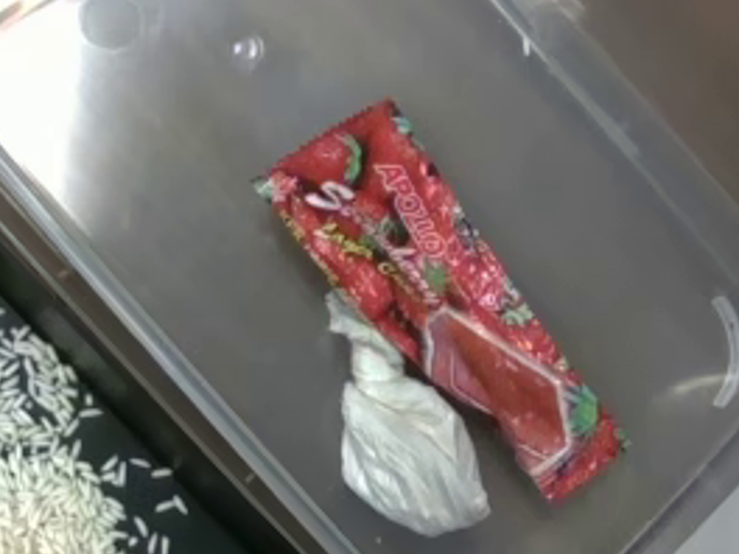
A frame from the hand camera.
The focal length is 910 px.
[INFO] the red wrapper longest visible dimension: 134 mm
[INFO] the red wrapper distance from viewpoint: 280 mm
